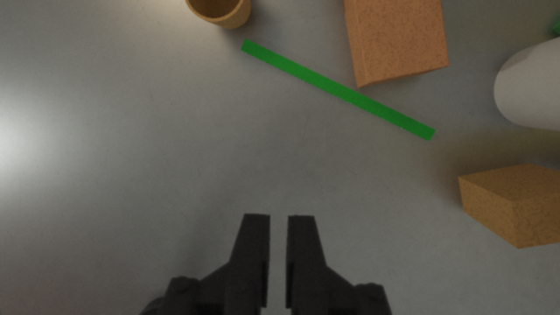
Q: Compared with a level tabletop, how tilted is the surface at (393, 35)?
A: 0°
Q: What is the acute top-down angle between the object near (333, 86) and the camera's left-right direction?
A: 26°
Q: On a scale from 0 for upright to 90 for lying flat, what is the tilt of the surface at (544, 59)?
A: 2°
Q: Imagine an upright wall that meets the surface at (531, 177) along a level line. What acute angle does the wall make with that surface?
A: 0°
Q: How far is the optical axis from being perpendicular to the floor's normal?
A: 79°
